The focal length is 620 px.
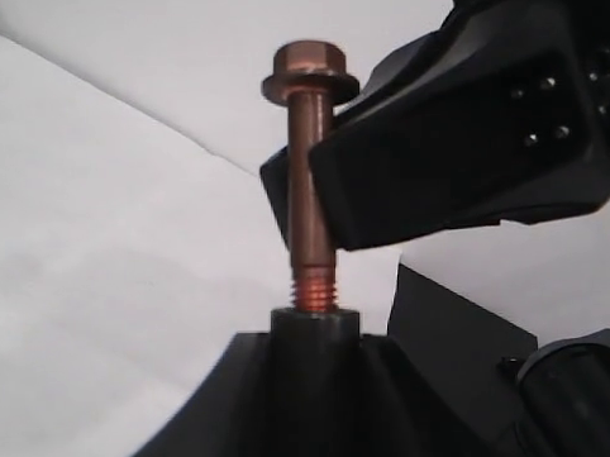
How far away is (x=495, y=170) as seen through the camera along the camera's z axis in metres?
0.14

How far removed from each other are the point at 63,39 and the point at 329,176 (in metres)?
0.74

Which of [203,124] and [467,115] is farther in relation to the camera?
[203,124]

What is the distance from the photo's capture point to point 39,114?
67.4 cm

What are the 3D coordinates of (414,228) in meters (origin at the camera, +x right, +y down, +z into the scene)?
(0.023, 0.000, 0.133)

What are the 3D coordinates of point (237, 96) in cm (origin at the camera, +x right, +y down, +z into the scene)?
(-8.0, -15.5, 73.1)

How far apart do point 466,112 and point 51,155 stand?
22.43 inches

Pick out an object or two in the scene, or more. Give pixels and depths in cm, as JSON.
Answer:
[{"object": "black sleeve", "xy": [311, 442], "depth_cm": 10.4}, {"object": "copper bolt", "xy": [310, 182], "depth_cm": 12.0}]

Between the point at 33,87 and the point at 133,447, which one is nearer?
the point at 133,447

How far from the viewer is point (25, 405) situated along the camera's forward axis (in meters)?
0.40

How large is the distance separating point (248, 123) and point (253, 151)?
3.5 cm

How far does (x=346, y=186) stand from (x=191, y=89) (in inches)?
25.86

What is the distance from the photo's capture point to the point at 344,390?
108 millimetres

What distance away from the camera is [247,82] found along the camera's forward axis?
0.72 metres

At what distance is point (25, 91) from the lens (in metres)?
0.70

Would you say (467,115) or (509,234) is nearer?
(467,115)

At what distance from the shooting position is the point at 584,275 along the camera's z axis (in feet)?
2.30

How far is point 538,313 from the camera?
0.74m
